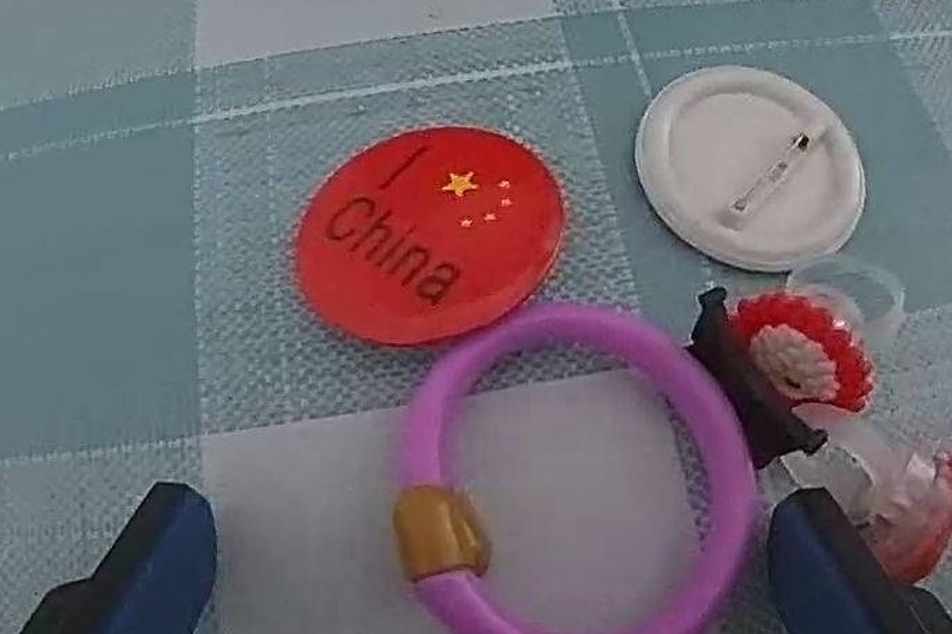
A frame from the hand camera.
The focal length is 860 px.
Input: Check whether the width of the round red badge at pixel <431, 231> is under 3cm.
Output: No
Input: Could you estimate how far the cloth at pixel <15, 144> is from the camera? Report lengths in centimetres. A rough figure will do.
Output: 15cm
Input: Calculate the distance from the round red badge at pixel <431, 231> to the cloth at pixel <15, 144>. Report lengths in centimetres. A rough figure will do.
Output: 9cm
